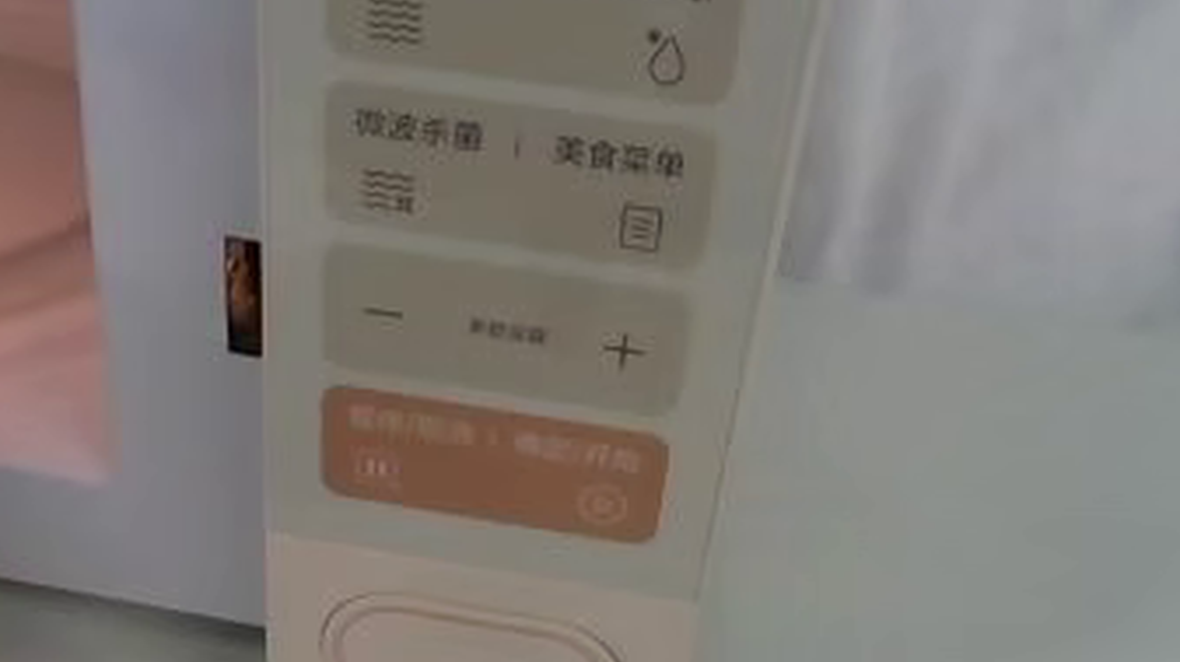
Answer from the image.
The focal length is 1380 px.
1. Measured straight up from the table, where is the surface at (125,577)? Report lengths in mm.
~28mm
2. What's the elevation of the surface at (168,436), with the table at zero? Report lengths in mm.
~80mm
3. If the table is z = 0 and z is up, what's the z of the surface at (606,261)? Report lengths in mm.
~131mm
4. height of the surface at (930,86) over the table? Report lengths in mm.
~59mm
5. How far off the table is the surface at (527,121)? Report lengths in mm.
~151mm
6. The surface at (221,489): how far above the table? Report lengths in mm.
~66mm
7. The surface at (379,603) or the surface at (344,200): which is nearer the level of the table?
the surface at (379,603)
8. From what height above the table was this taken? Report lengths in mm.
~223mm
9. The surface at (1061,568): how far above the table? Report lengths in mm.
~0mm
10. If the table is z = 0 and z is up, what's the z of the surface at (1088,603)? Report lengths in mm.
~0mm
